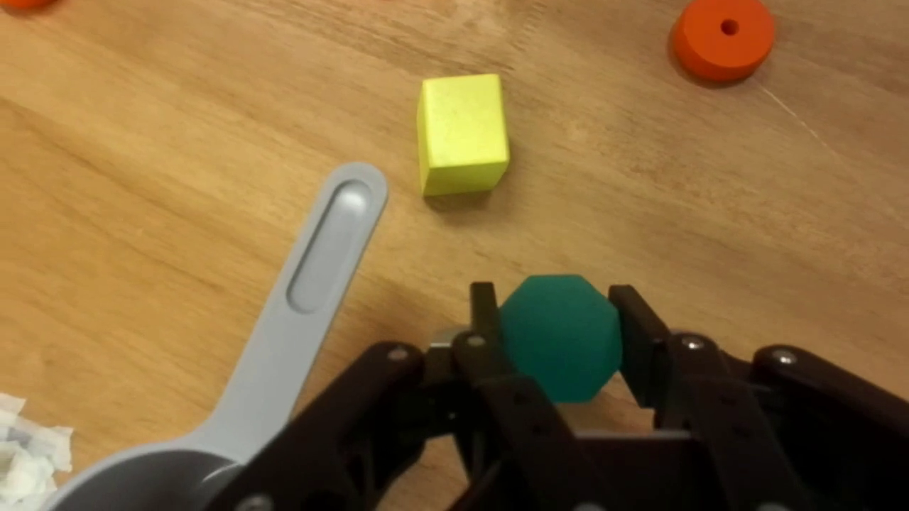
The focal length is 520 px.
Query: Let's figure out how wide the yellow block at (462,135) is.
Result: 3.1 centimetres
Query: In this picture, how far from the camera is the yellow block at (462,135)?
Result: 17.9 centimetres
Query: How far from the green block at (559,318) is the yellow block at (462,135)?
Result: 7.1 centimetres
